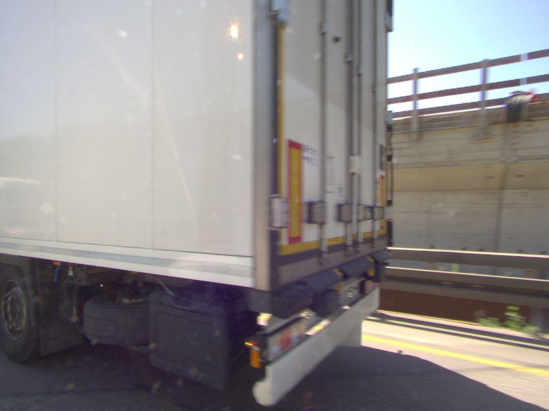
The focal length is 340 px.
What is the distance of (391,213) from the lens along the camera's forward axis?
2.73 m

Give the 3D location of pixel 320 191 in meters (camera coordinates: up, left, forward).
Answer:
(0.06, -0.21, 1.56)

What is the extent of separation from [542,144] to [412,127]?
5.44 metres

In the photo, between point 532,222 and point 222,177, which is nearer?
point 222,177

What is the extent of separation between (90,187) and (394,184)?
8.28 feet

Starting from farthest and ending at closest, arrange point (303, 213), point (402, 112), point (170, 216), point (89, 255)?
point (402, 112), point (89, 255), point (170, 216), point (303, 213)

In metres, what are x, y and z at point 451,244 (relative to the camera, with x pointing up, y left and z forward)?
(-0.99, -4.70, 9.10)

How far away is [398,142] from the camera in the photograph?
3.04m

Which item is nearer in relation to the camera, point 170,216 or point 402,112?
point 170,216

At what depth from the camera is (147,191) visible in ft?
7.23

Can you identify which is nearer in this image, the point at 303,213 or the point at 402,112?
the point at 303,213

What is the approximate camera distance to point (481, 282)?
7522 millimetres

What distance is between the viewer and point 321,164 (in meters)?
1.58

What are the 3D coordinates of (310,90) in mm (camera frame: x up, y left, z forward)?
(525, -169, 1619)

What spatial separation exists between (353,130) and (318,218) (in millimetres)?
839

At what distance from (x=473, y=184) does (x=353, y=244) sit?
7.93m

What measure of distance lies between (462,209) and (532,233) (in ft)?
5.15

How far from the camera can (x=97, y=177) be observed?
2.46m

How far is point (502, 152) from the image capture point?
7654mm

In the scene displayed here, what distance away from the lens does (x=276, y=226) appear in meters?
1.59

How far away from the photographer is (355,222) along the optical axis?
1918 millimetres

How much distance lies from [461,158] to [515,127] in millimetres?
1170

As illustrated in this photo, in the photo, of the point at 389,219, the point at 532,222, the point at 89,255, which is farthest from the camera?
the point at 532,222
